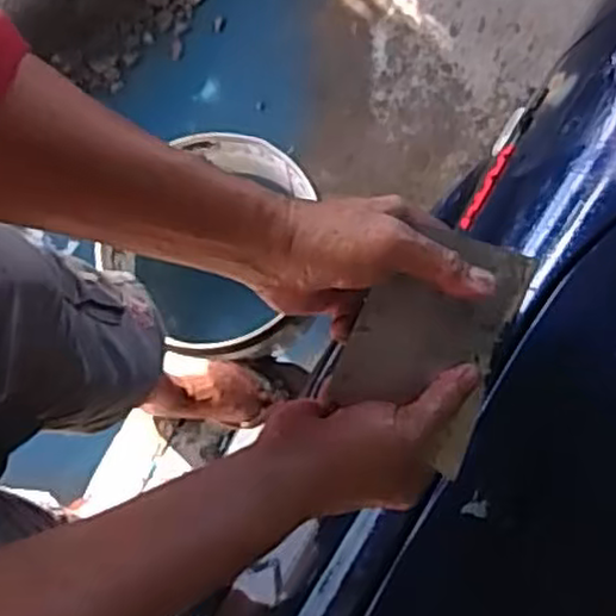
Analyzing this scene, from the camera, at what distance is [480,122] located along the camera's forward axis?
1.99 m

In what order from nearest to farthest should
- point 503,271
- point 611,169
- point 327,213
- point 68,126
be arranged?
point 68,126
point 327,213
point 503,271
point 611,169

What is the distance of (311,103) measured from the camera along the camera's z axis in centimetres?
210.7

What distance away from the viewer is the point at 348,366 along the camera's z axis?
47.0 cm

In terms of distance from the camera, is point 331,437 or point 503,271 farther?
point 503,271

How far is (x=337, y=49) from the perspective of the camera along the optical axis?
2.07 m

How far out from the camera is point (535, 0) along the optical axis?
2040 millimetres

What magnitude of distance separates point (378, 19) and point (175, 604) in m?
1.92

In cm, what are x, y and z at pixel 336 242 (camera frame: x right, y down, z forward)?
(1.7, -3.7, 43.3)

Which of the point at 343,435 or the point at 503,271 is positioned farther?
the point at 503,271

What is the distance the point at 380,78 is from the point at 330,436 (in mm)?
1746

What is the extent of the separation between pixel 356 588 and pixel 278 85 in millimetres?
1735

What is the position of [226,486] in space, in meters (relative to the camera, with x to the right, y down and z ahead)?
(-0.039, 0.089, 0.427)

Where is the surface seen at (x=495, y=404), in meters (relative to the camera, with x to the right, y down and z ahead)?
(0.134, 0.067, 0.562)

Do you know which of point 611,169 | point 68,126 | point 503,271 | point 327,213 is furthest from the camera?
point 611,169

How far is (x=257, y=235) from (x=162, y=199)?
2.10 inches

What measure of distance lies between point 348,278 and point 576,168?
0.25 m

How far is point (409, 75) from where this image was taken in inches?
79.73

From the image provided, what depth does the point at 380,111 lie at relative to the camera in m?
2.06

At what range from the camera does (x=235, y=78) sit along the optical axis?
215.0 centimetres

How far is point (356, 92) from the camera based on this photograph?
2071 mm

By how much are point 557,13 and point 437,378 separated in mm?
1841

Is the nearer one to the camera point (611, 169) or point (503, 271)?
point (503, 271)
